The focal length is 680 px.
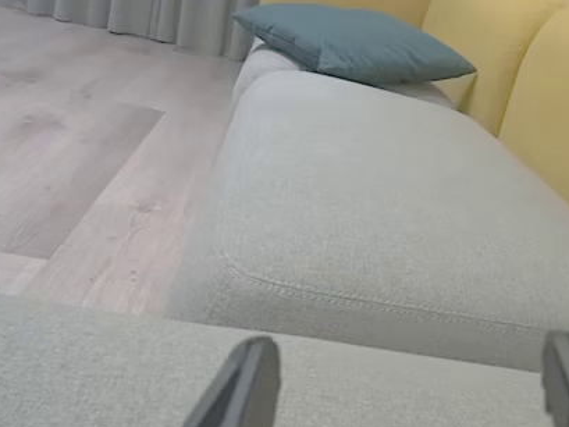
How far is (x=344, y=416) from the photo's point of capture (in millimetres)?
363

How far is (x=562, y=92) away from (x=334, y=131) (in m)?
0.542

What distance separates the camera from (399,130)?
117.3 centimetres

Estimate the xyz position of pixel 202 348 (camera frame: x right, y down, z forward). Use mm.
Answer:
(-50, 83, 426)

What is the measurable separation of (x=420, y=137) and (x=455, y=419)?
2.765ft

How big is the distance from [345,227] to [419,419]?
1.113 ft

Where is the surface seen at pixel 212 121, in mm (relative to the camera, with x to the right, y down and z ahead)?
(-235, -306, 2443)

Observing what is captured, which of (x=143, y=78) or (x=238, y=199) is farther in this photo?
(x=143, y=78)

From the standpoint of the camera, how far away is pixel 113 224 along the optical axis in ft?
4.819

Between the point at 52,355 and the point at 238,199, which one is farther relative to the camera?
the point at 238,199

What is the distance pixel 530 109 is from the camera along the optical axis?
1446 millimetres

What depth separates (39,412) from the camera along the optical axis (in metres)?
0.337

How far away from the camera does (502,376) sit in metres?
0.453

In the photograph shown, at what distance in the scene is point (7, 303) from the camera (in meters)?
0.453

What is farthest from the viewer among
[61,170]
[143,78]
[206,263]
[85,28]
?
[85,28]

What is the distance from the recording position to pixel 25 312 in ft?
1.452

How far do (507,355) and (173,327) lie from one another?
32.3cm

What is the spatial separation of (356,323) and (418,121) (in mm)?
771

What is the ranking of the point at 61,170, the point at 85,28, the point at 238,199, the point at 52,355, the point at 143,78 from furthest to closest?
the point at 85,28 → the point at 143,78 → the point at 61,170 → the point at 238,199 → the point at 52,355

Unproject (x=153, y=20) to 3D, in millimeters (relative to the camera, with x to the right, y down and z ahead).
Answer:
(-637, -965, 3726)

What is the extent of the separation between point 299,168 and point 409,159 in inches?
8.24

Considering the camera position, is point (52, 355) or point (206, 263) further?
point (206, 263)

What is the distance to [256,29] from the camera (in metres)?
1.887
